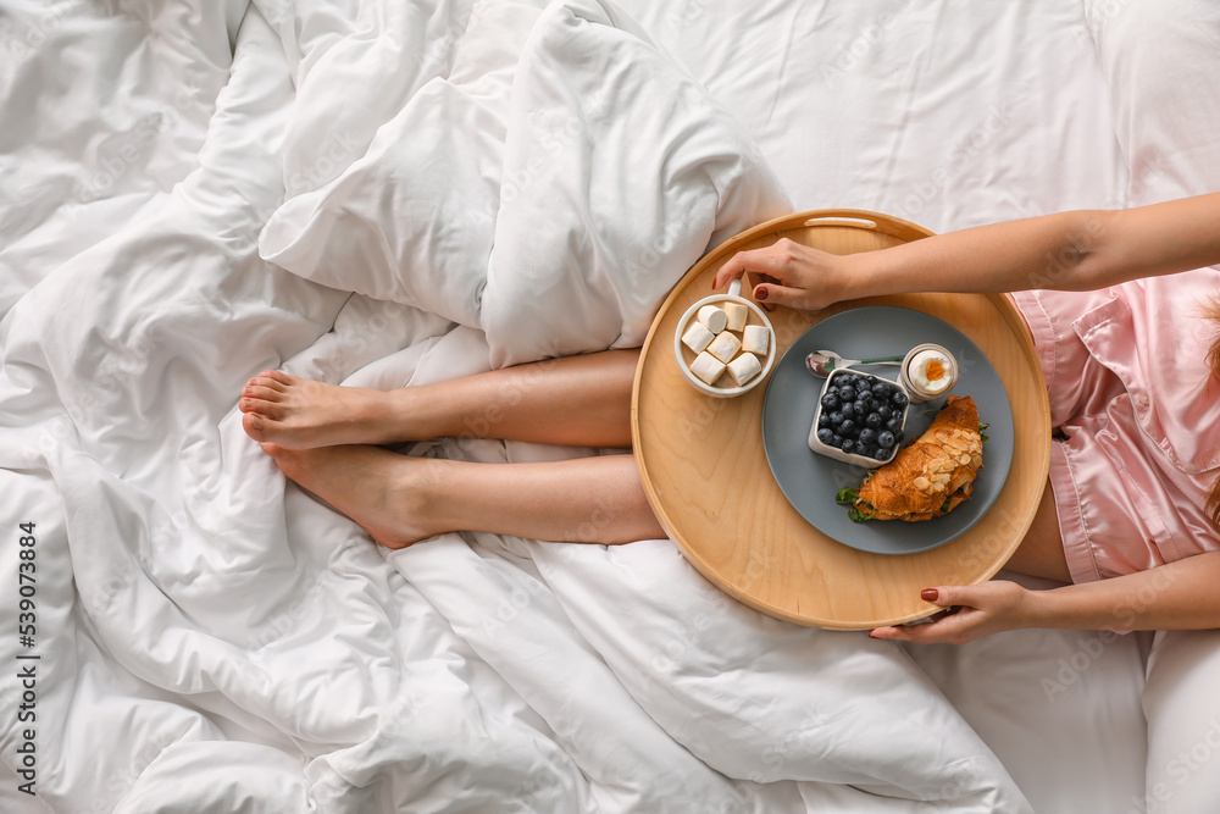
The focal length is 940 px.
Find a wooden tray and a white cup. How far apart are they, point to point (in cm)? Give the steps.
Wooden tray: pixel (744, 488), depth: about 96.6 cm
White cup: pixel (691, 355), depth: about 97.0 cm
Difference in the image plane: about 14.7 cm
Depth difference = 97.0 - 96.6 = 0.4 cm
Total distance = sqrt(difference in the image plane^2 + depth difference^2) = sqrt(14.7^2 + 0.4^2) = 14.7 cm
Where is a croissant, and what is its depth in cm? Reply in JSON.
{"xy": [927, 469], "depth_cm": 90.4}
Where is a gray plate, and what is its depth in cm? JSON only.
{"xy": [831, 474], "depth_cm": 96.4}
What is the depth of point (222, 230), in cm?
107.2
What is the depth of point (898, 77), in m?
1.218
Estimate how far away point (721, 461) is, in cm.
97.0
